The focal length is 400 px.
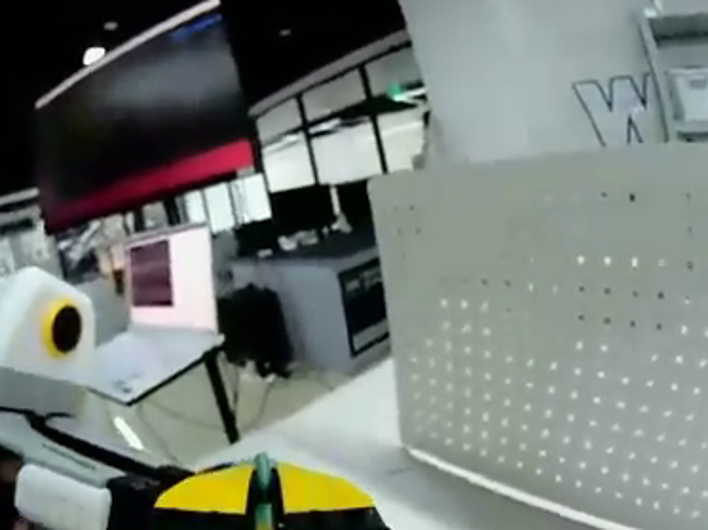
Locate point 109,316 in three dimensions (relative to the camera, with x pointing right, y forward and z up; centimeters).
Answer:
(-249.9, 357.6, -52.9)

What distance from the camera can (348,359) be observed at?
2.53 meters

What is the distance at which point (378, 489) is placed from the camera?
1.494 ft

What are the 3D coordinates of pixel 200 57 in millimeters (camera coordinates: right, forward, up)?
(-250, 602, 369)

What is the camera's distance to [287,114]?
4.86 m

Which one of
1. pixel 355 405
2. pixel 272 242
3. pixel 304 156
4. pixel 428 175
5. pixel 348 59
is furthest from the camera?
pixel 304 156

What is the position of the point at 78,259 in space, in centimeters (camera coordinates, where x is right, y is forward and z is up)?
(-317.7, 390.8, 9.2)

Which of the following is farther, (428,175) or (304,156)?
(304,156)

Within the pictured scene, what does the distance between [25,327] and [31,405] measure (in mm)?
35

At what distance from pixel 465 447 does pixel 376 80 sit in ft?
13.29

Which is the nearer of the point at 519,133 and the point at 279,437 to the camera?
the point at 279,437

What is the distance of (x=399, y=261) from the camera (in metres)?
0.46

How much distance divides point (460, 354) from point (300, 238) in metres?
2.74

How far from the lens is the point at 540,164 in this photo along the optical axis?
1.036 feet

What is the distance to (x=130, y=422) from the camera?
2.22 meters

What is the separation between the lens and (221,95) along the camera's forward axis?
0.61 m

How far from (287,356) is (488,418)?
2530mm

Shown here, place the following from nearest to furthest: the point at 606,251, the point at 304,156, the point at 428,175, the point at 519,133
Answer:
the point at 606,251 → the point at 428,175 → the point at 519,133 → the point at 304,156

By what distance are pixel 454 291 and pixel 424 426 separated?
193 millimetres

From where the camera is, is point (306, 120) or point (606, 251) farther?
point (306, 120)

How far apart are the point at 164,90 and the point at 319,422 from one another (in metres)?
0.65

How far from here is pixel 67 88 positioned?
661 millimetres

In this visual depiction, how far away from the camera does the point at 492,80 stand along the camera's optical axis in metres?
2.42
